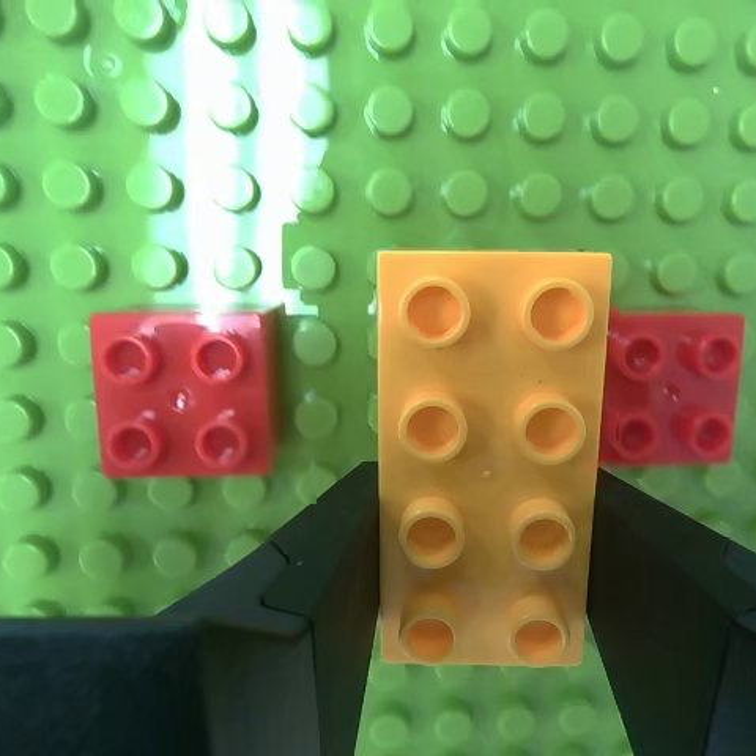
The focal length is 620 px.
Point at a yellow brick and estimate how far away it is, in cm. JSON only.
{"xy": [490, 448], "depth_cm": 8.9}
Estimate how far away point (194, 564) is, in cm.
14.6
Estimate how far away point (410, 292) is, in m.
0.08
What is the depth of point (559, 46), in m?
0.13
